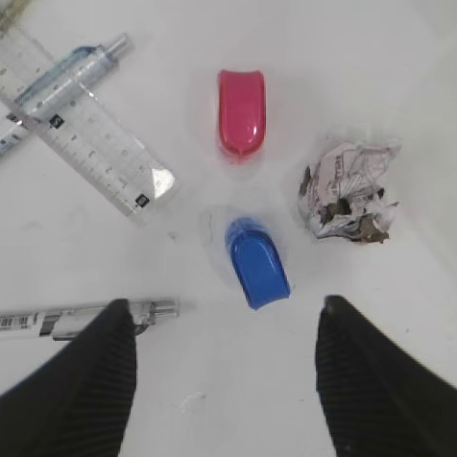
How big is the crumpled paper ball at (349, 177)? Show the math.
Physical size ≈ 4.2 cm
Opposite edges: (344, 238), (353, 142)
Size in the image = √((353 - 344)² + (238 - 142)²) = 96 px
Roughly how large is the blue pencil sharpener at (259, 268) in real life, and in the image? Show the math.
Physical size ≈ 3.8 cm
Opposite edges: (240, 219), (271, 300)
Size in the image = √((271 - 240)² + (300 - 219)²) = 87 px
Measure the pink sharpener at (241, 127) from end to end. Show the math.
Physical size ≈ 3.6 cm
Opposite edges: (241, 72), (241, 160)
Size in the image = 160 - 72 = 88 px
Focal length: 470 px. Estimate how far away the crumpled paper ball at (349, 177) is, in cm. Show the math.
Distance = focal length · physical size / size in the image = 470 · 4.2 / 96 = 20.6 cm
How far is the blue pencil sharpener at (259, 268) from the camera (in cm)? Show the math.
Distance = focal length · physical size / size in the image = 470 · 3.8 / 87 = 20.5 cm
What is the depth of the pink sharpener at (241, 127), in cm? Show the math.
Distance = focal length · physical size / size in the image = 470 · 3.6 / 88 = 19.2 cm
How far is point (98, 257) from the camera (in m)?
0.222
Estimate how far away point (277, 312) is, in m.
0.230
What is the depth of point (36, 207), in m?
0.218
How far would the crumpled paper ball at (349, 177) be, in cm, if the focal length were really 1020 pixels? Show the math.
Distance = focal length · physical size / size in the image = 1020 · 4.2 / 96 = 44.6 cm
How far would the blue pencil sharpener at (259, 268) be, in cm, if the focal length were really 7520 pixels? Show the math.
Distance = focal length · physical size / size in the image = 7520 · 3.8 / 87 = 328.5 cm
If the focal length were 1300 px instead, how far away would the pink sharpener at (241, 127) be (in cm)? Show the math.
Distance = focal length · physical size / size in the image = 1300 · 3.6 / 88 = 53.2 cm
